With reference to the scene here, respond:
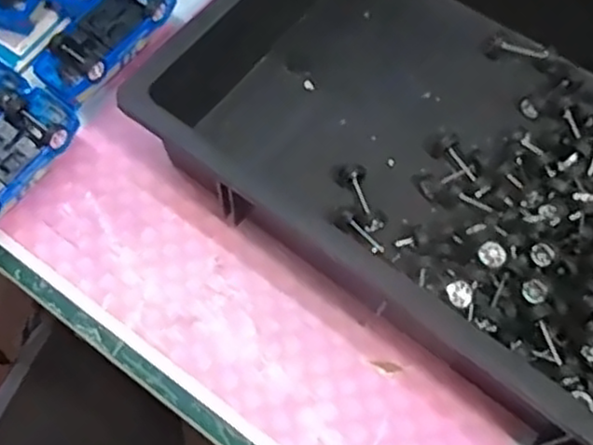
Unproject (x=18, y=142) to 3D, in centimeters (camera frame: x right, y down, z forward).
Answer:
(-20.9, -6.0, 50.4)

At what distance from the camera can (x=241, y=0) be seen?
50.5 centimetres

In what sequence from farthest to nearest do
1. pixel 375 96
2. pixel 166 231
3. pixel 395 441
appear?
pixel 375 96 → pixel 166 231 → pixel 395 441

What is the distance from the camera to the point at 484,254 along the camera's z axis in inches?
18.59

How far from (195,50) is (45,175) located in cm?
16.1

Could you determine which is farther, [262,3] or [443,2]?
[443,2]

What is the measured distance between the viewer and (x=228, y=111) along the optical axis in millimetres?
561

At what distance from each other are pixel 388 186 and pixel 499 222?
81mm

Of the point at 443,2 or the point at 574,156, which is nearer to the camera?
the point at 574,156

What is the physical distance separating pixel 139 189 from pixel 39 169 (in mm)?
77

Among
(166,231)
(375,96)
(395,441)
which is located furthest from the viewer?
(375,96)

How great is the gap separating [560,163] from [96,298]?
345mm

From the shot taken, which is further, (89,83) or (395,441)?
(89,83)

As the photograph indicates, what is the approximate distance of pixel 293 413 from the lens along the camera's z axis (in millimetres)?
472

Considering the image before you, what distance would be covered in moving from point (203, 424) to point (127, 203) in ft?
0.573

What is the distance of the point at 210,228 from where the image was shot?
52.2 centimetres

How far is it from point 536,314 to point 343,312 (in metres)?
0.122

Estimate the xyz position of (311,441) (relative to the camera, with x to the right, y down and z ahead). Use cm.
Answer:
(0.7, 14.1, 46.7)

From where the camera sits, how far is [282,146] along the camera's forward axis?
55.2cm

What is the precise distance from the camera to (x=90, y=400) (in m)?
0.580

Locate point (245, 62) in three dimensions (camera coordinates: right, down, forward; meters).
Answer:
(-0.044, -0.129, 0.564)

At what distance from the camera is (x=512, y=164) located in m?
0.533

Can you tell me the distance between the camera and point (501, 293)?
0.485 meters
